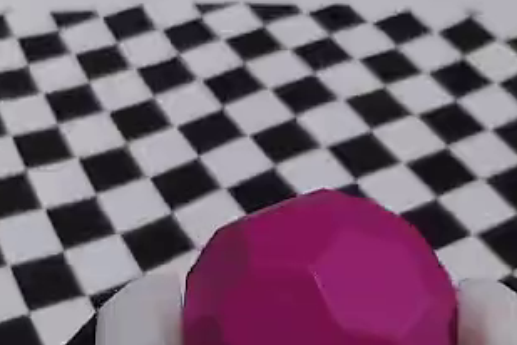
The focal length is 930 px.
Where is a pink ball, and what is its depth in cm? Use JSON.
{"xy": [322, 312], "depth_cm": 11.0}
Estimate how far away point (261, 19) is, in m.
0.386
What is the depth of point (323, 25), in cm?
38.5
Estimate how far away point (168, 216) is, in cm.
29.8
